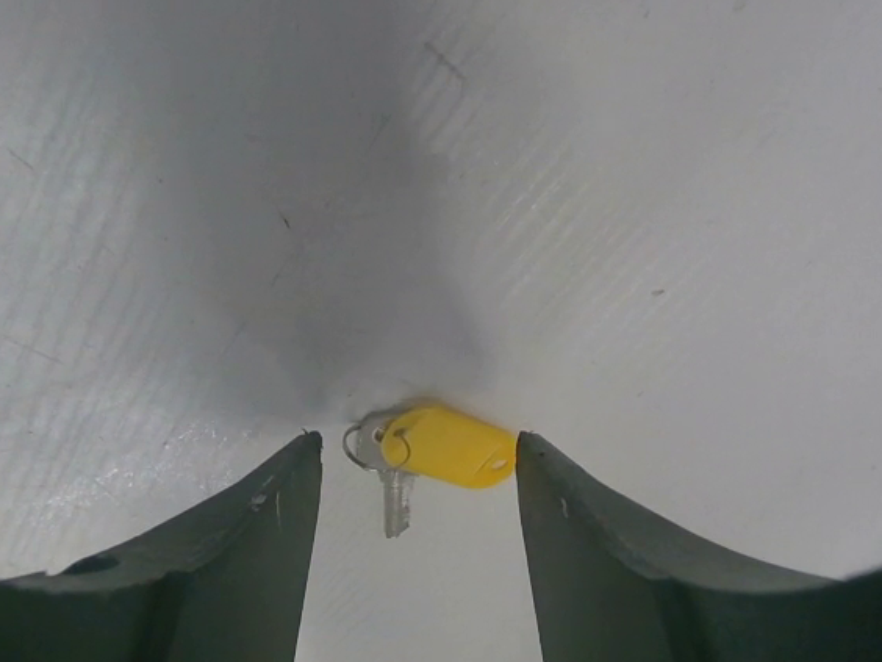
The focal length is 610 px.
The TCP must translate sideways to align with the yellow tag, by 0.5cm to the right.
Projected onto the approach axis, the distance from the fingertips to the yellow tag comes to 1.1cm.
